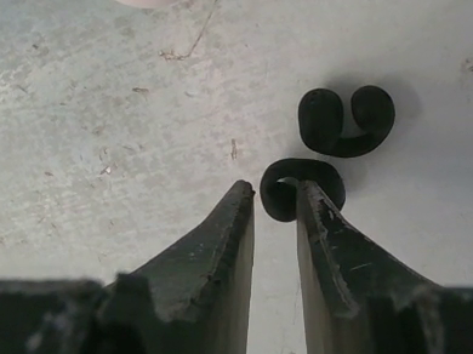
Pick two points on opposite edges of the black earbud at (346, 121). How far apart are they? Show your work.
True size ≈ 2.6 cm
Endpoints: (298, 121), (393, 121)
Size in the image = 393 - 298 = 95 px
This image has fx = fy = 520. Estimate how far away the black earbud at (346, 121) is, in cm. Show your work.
Depth = focal length * true size / size in the image = 520 * 2.6 / 95 = 14.2 cm
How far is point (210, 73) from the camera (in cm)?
16.3
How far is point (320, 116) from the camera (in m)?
0.144
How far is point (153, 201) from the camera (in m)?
0.194
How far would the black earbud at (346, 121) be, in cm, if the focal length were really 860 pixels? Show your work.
Depth = focal length * true size / size in the image = 860 * 2.6 / 95 = 23.5 cm
